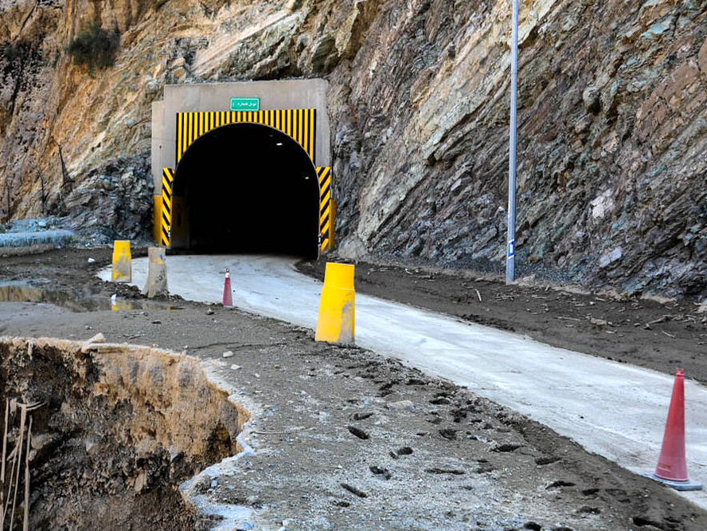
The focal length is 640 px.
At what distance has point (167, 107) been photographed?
2453 cm

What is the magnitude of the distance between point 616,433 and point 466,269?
32.4 feet

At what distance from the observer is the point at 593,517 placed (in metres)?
3.41

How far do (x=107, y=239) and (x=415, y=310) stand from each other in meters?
15.4

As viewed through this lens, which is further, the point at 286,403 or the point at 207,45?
the point at 207,45

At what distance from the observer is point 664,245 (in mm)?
10191

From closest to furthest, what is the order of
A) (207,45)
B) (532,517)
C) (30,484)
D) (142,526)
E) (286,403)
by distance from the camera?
1. (532,517)
2. (286,403)
3. (142,526)
4. (30,484)
5. (207,45)

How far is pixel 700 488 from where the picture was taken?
13.0 ft

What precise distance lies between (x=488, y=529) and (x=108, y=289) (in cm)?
1044

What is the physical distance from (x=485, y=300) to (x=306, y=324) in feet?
13.2

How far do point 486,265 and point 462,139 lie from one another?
3.94 metres

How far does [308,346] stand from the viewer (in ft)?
24.2

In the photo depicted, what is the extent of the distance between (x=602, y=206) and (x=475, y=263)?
3.42 meters

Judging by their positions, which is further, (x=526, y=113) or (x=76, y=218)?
(x=76, y=218)

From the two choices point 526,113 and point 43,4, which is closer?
point 526,113

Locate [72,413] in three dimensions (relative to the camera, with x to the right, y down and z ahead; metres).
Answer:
(-3.31, 1.74, 7.58)

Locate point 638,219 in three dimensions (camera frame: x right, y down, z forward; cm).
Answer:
(484, -78, 1092)

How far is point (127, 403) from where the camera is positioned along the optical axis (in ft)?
23.4

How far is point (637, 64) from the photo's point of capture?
12158 mm

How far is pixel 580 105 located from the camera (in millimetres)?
13418

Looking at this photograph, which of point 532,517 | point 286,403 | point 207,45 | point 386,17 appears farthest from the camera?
point 207,45

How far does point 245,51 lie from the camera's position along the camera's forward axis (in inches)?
1027

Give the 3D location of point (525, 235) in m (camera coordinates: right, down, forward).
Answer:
(3.62, -0.63, 13.57)
